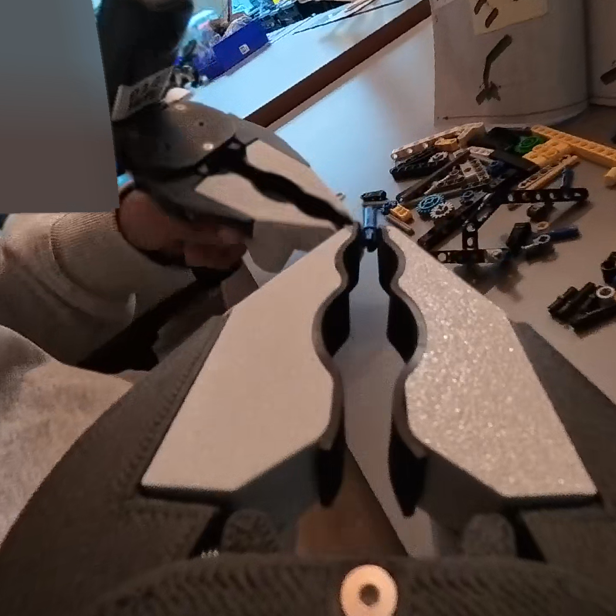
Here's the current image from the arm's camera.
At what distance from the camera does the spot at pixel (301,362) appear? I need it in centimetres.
around 8.7cm
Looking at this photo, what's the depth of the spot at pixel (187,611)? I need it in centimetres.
around 5.4cm
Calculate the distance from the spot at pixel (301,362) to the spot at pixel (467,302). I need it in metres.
around 0.038m
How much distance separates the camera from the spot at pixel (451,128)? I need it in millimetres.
around 399mm
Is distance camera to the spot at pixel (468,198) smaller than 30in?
yes
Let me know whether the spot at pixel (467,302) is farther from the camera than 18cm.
no
